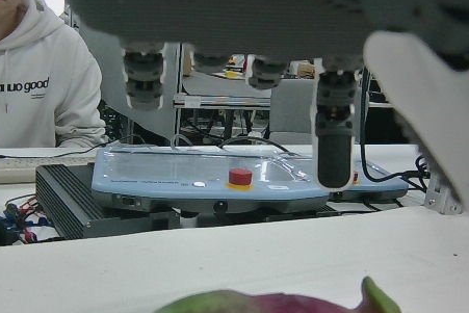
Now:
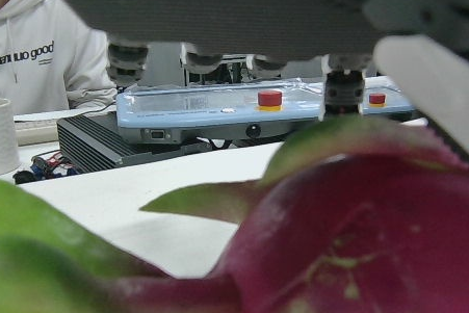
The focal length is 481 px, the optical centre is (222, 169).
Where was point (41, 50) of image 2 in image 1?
[35, 84]
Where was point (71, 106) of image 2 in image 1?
[57, 141]
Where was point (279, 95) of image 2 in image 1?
[249, 175]
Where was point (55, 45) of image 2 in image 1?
[50, 81]
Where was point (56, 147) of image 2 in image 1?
[33, 190]
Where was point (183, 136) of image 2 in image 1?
[152, 205]
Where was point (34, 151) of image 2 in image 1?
[11, 192]
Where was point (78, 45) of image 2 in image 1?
[73, 83]
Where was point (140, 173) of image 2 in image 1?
[101, 248]
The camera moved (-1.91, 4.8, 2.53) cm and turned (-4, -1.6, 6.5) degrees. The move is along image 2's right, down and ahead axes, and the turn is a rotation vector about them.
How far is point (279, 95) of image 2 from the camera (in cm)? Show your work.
Same point in image 1: (249, 175)
Lens distortion: small
Corrected for the turn = (249, 175) rotated by (4, 1.6, -6.5) degrees = (261, 138)
Parallax in y = 138 − 95 = 43 px
Pixels from centre = 138 − 169 = -31 px
Depth = (focal length × move down − pixels from centre × move ahead) / parallax = (481 × 4.8 − (-31) × 2.53) / 43 = (2308.8 − (-78.43)) / 43 = 2387.23 / 43 = 55.5 cm
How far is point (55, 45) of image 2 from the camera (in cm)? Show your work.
Same point in image 1: (50, 81)
Lens distortion: small
Corrected for the turn = (50, 81) rotated by (4, 1.6, -6.5) degrees = (52, 66)
Parallax in y = 66 − 45 = 21 px
Pixels from centre = 66 − 169 = -103 px
Depth = (focal length × move down − pixels from centre × move ahead) / parallax = (481 × 4.8 − (-103) × 2.53) / 21 = (2308.8 − (-260.59)) / 21 = 2569.39 / 21 = 122.4 cm
